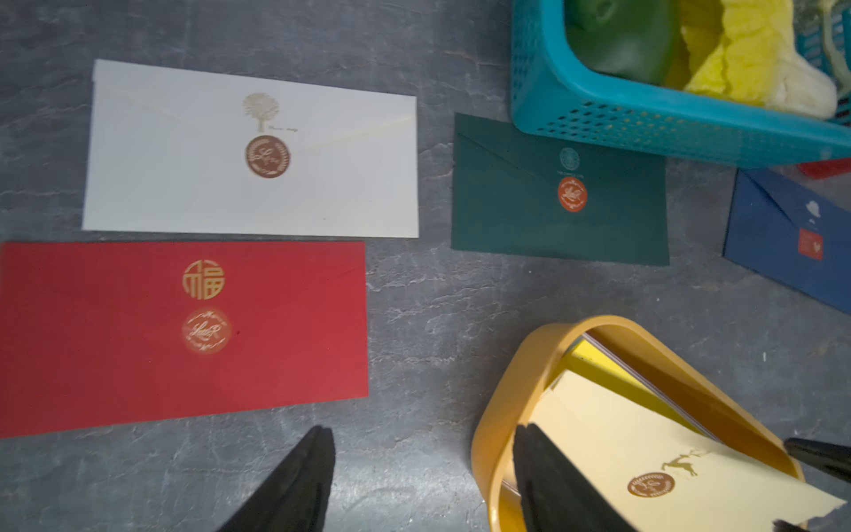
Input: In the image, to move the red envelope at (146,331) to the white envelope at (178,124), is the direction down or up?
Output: up
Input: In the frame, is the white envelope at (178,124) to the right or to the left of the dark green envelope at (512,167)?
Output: left
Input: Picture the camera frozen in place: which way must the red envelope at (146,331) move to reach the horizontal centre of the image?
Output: right
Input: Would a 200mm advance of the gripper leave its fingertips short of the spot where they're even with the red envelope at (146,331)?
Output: No.
